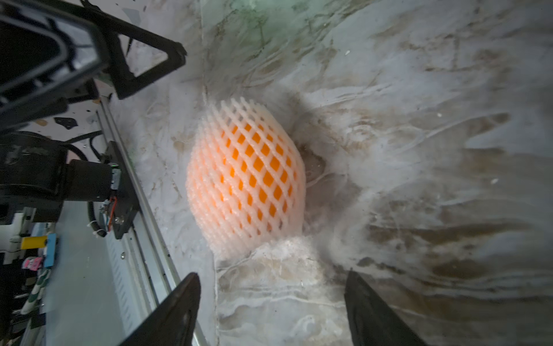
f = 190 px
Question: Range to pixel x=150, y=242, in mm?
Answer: About 271 millimeters from the camera.

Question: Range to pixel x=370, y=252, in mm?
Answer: About 120 millimeters from the camera.

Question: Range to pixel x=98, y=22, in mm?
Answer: About 154 millimeters from the camera.

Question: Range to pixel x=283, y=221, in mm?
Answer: About 110 millimeters from the camera.

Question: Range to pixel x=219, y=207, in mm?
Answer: About 109 millimeters from the camera.

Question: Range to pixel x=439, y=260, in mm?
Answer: About 102 millimeters from the camera.

